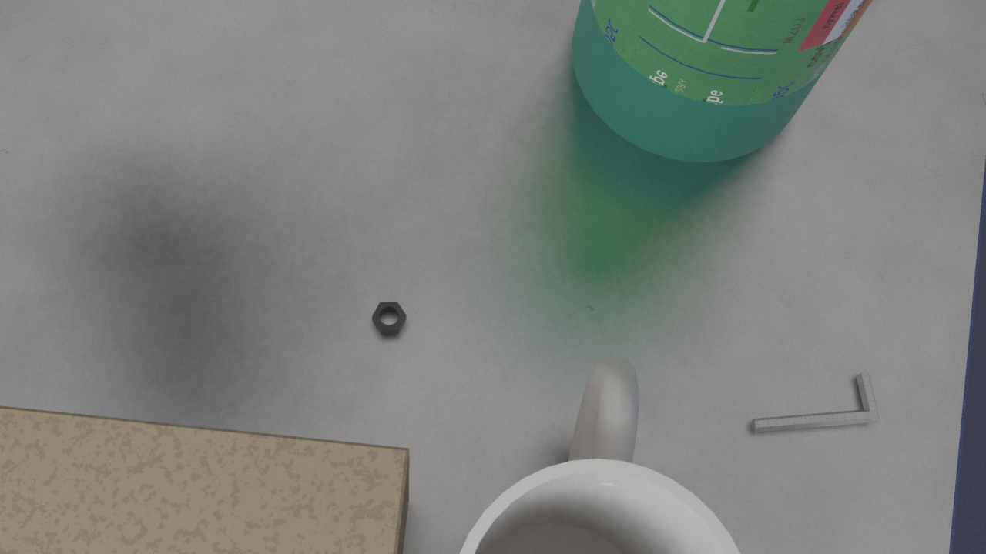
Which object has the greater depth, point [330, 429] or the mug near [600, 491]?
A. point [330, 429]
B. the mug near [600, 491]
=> A
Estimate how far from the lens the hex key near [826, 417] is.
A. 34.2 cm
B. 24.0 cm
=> A
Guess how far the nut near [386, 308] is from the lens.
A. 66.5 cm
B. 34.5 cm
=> B
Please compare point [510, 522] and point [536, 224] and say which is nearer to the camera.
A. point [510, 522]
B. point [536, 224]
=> A
